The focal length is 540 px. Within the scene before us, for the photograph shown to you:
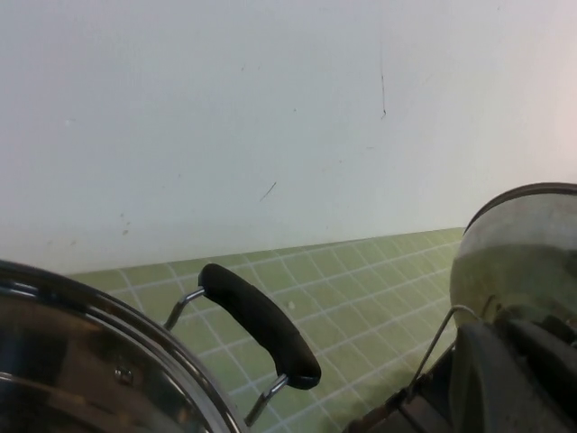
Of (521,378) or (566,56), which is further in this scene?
(566,56)

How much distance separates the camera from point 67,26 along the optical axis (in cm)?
35.2

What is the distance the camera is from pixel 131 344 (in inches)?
10.89

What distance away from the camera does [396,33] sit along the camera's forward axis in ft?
1.79

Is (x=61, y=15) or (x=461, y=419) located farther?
(x=61, y=15)

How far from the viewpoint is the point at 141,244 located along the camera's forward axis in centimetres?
51.1

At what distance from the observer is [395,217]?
78.5 centimetres

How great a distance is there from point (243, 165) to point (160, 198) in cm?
8.9

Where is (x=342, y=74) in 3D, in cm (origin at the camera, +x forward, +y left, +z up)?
(53.4, -5.6, 14.6)

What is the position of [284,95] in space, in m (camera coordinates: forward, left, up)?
(0.503, 0.001, 0.119)

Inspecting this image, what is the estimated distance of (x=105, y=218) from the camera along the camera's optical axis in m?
0.46

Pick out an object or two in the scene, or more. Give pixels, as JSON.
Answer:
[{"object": "lid", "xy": [518, 256]}]

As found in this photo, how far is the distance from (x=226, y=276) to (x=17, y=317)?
0.344 feet

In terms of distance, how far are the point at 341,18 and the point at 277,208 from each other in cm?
21.2

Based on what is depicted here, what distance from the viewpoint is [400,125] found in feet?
2.14

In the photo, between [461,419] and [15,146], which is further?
[15,146]

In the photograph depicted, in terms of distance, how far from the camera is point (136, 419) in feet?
0.93

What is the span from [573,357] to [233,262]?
52.8 centimetres
